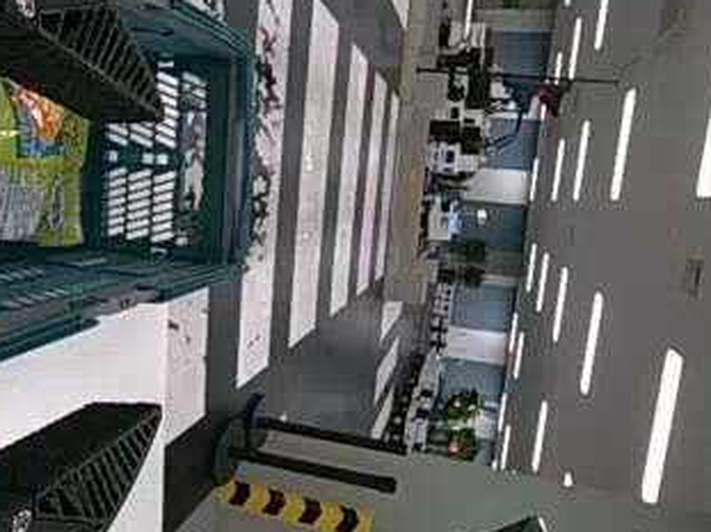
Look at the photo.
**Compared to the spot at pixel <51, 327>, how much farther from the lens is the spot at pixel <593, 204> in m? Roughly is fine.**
6.6 metres, approximately.

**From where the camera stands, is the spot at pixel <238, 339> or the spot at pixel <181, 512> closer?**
The spot at pixel <181, 512>, by the look of it.

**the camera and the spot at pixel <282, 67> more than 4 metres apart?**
no

